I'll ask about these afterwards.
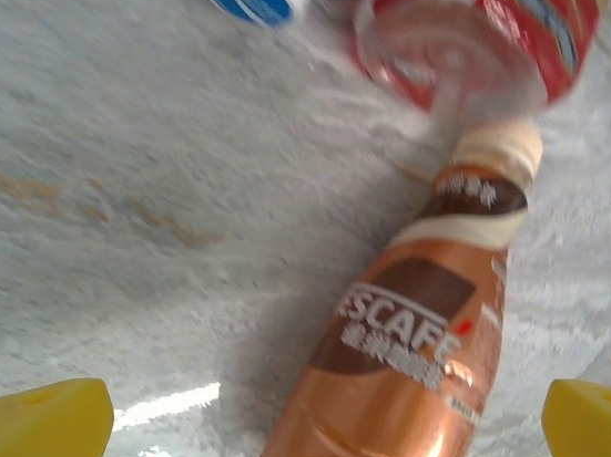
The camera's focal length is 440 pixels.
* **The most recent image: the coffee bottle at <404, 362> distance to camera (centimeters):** 12.7
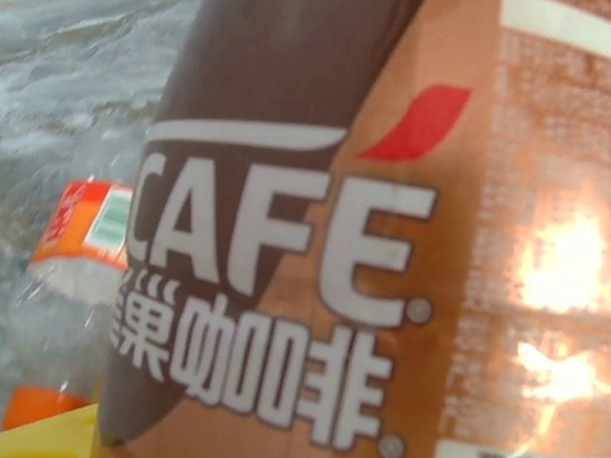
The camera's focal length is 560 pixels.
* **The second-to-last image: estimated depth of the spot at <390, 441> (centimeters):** 12.0
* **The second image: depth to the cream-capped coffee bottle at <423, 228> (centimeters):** 4.6
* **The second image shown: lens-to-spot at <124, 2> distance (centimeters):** 41.6
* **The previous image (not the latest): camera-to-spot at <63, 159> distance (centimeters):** 14.1
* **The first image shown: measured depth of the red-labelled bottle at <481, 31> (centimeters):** 12.4
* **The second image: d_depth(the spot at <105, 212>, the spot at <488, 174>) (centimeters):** 20.7
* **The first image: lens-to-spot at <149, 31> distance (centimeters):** 14.9
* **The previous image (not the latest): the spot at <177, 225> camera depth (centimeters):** 15.3
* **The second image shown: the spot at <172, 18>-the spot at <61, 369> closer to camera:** spot at <61, 369>
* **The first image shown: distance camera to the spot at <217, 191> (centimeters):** 15.7
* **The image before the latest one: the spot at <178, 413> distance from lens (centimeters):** 15.5
